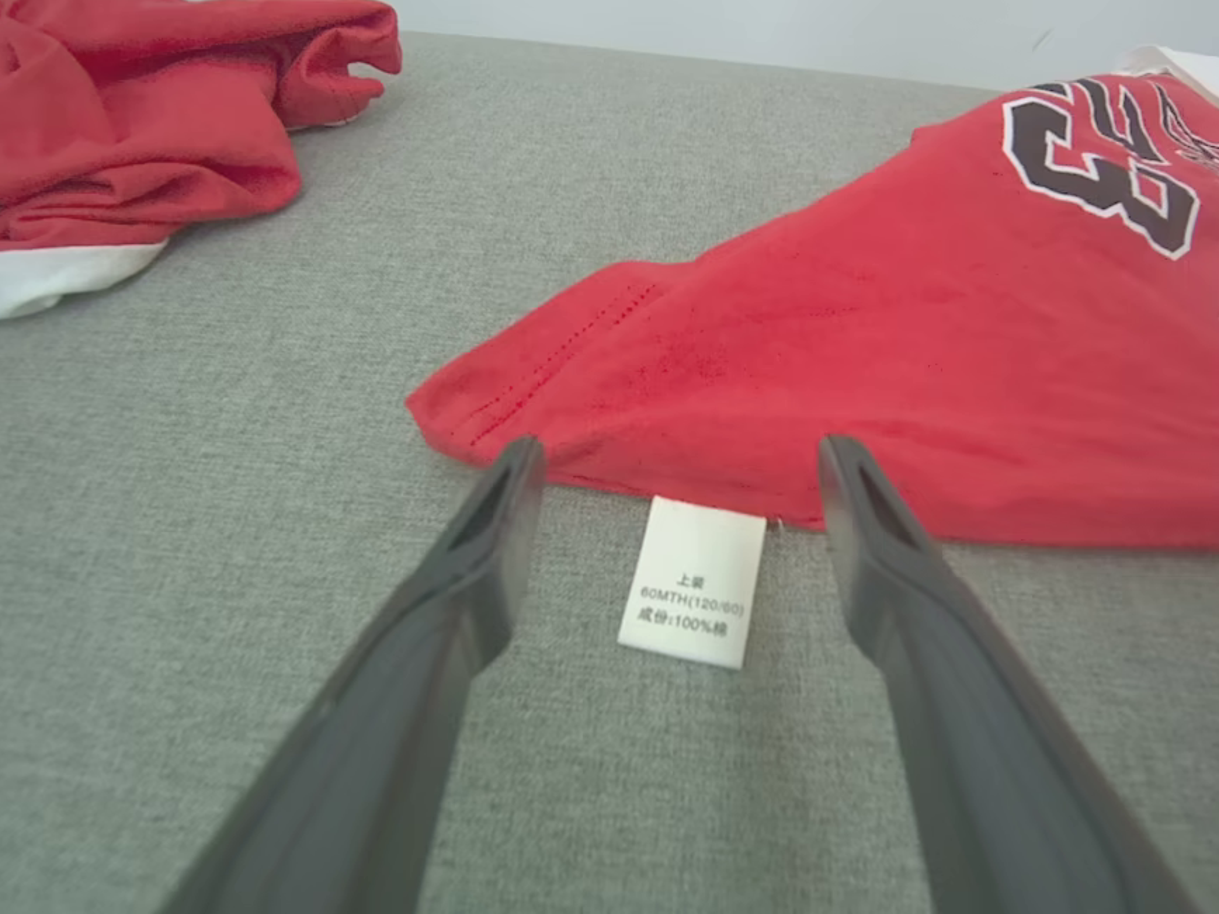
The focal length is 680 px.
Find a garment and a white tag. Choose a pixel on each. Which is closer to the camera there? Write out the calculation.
Garment: at (58, 118), depth ≈ 19.1 cm
White tag: at (688, 610), depth ≈ 14.6 cm
Comparison: 14.6 < 19.1
Closer: white tag
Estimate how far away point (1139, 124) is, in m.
0.264
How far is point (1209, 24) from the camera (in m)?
0.510
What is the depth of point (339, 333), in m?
0.190
